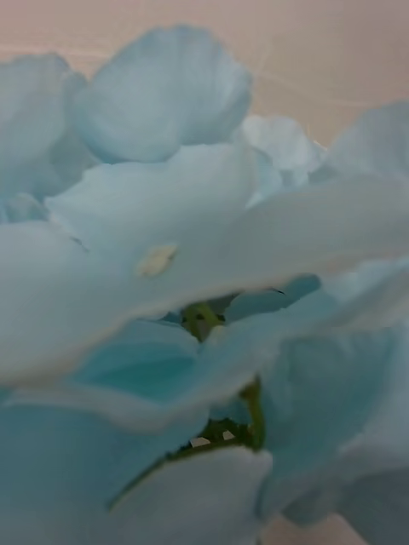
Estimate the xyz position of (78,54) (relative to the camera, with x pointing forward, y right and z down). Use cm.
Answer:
(10.6, -4.0, -7.0)

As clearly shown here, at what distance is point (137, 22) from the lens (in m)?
0.11

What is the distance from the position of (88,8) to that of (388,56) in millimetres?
103

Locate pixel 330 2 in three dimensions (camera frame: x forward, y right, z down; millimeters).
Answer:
(112, 43, -92)

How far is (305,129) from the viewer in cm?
11.7

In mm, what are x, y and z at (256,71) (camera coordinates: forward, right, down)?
(113, 19, -69)

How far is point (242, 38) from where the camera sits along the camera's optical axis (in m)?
0.11

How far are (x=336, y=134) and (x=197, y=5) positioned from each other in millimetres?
64

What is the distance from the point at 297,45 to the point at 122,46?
0.06 m

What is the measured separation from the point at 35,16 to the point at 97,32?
0.75 inches

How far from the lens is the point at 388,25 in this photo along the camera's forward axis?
116mm

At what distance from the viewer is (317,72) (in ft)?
0.38

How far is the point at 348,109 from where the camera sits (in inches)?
4.67

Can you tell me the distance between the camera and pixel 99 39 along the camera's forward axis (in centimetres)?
10.6

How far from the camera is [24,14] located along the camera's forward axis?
103 millimetres

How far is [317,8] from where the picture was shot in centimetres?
11.2

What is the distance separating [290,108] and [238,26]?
0.104ft
